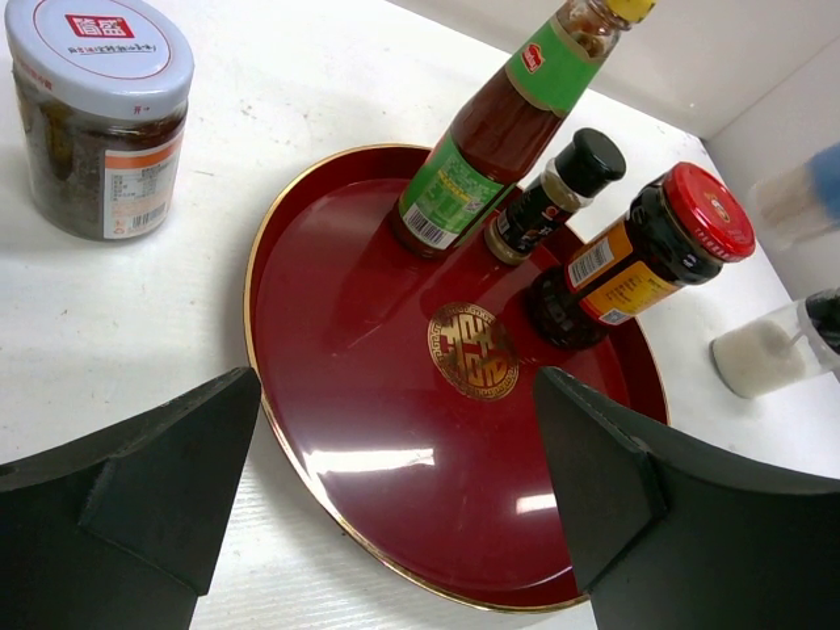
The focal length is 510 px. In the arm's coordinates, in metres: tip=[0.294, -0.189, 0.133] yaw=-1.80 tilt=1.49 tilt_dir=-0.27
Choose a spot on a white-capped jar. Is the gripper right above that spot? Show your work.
White-capped jar: pixel (100, 66)
Going straight down, the gripper lands at: (274, 486)
Offset right in the picture ≈ -0.111 m
Offset up in the picture ≈ 0.110 m
Picture right, in the arm's axes = (cos(yaw), sin(yaw)) = (cos(-1.80), sin(-1.80)) = (-0.227, -0.974)
Picture up, in the arm's axes = (-sin(yaw), cos(yaw)) = (0.974, -0.227)
Move = offset right × picture right + offset up × picture up = -0.111 × (-0.227, -0.974) + 0.110 × (0.974, -0.227) = (0.132, 0.083) m
New position = tip + move = (0.294, -0.189) + (0.132, 0.083) = (0.426, -0.106) m
Distance to move = √(0.132² + 0.083²) = 0.156 m
Lined up (within 0.02 m)? 0.156 ≥ 0.02, so no
